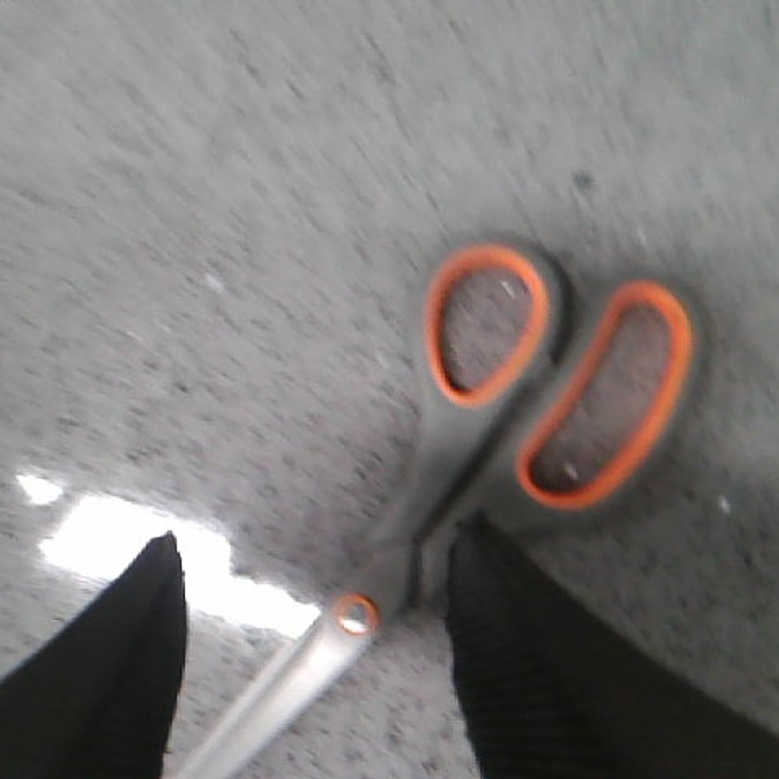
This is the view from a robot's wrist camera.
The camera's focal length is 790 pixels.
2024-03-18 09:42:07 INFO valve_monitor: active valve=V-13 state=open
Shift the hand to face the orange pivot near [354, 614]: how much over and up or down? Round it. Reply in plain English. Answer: 1 centimetre right and 6 centimetres down to line up with the orange pivot near [354, 614].
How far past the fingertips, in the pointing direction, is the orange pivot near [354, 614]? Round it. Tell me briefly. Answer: 7 centimetres from the fingertips.
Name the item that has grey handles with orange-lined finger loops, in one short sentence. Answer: It is a pair of scissors.
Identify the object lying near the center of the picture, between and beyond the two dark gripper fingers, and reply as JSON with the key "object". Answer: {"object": "scissors"}
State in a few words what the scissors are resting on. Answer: A speckled grey surface
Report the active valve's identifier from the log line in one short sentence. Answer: The active valve is V-13.
